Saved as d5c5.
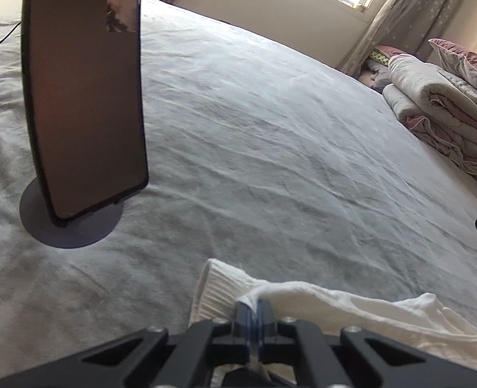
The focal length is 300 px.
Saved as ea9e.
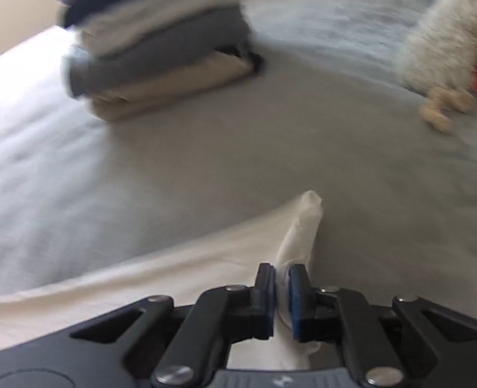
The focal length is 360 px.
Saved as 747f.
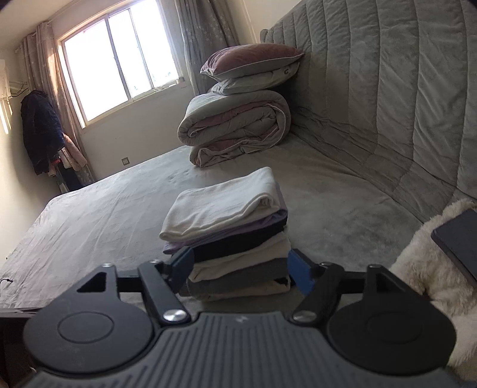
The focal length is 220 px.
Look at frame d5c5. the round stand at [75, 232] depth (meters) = 0.191
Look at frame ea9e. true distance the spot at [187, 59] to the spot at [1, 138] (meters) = 0.453
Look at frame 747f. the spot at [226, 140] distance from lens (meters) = 0.968
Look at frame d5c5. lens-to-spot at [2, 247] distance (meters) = 0.152
